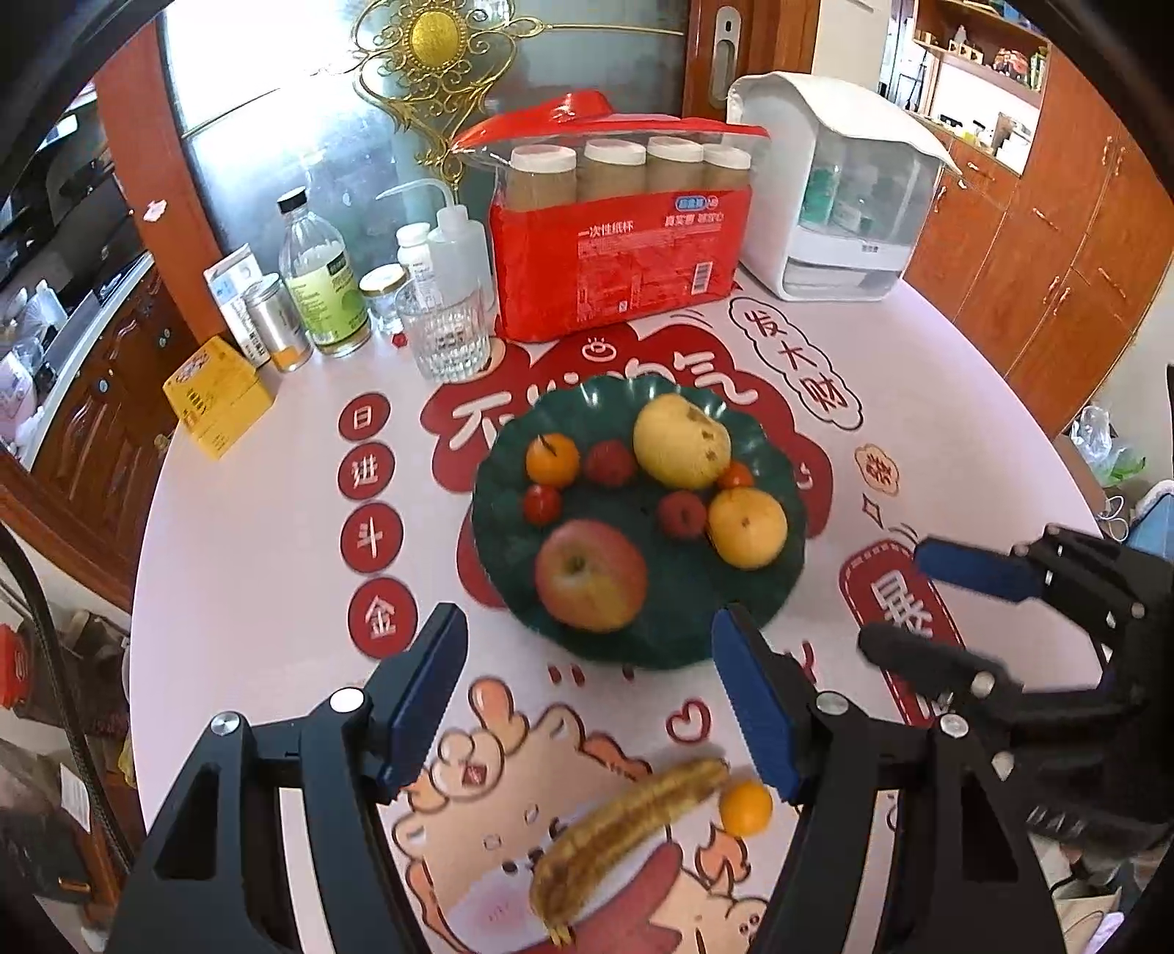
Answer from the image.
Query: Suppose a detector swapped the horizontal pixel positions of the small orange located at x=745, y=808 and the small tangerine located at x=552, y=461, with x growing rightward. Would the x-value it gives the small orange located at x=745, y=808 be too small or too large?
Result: Too small
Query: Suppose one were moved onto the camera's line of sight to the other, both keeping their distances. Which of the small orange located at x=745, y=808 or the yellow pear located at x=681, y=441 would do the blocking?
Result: The small orange
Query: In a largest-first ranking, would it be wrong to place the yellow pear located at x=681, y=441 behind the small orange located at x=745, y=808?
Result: Yes
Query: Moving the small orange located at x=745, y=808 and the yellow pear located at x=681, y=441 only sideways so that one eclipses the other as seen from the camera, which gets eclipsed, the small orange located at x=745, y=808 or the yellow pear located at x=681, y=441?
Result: The yellow pear
